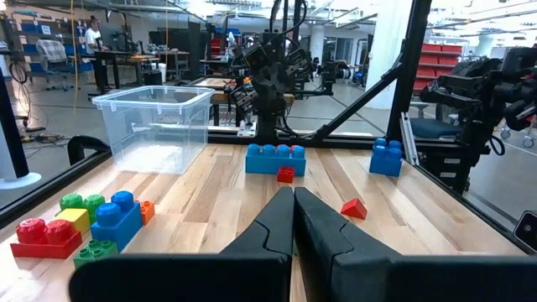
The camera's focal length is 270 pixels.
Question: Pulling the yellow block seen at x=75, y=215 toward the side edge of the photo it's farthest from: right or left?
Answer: right

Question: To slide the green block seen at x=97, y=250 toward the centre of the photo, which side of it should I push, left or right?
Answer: left

